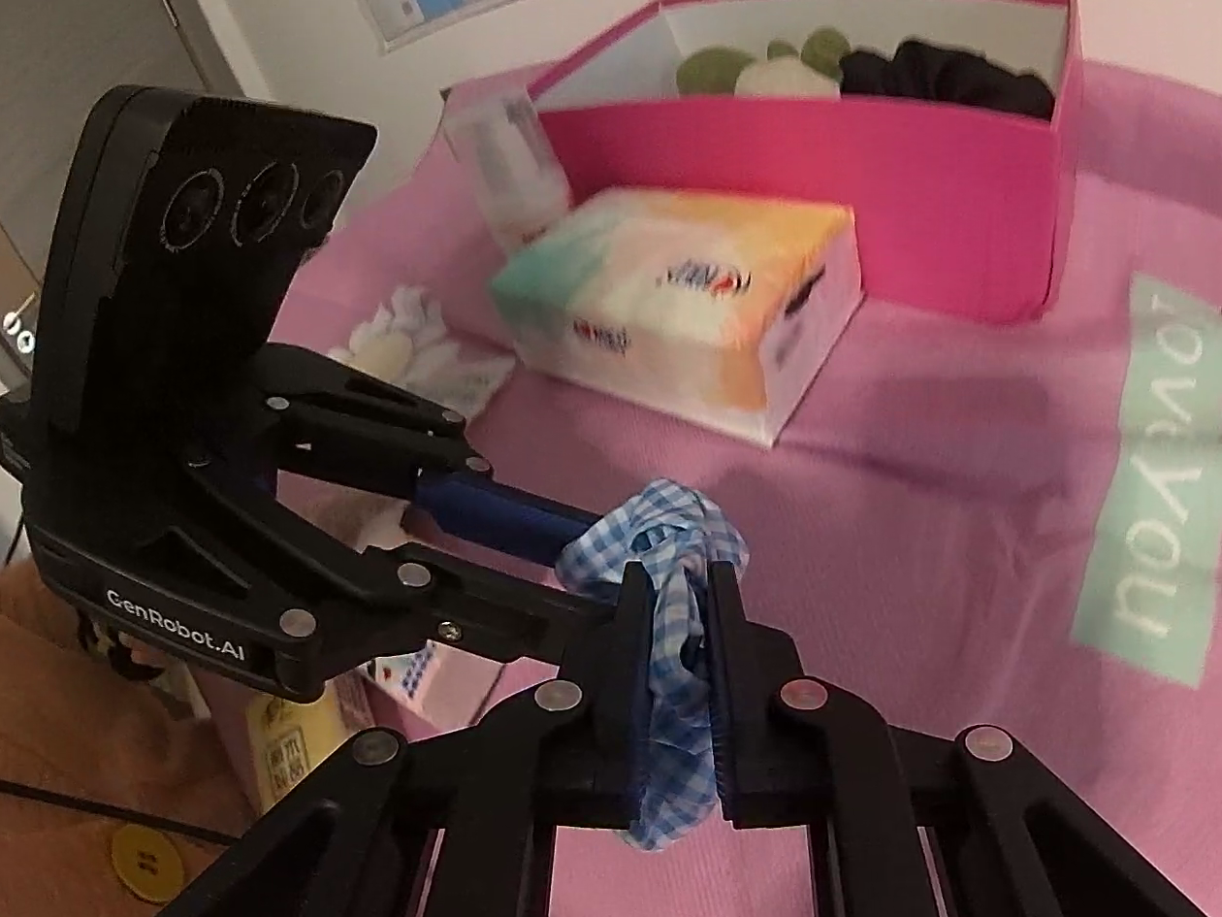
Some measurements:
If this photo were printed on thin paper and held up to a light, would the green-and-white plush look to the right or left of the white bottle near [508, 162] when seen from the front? right
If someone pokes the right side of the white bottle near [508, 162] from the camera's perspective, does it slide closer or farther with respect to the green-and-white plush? farther
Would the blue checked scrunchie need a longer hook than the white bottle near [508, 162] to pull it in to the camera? no
